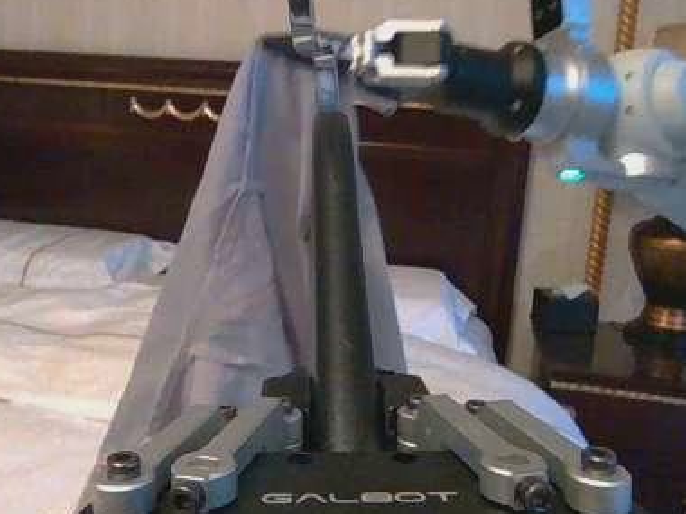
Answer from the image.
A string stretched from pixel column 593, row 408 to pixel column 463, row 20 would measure 1.06 meters.
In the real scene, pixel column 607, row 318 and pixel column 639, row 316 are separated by 0.10 meters, point to point.
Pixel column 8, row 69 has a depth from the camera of 2.05 meters.
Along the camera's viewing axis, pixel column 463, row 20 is 1.92 meters out.
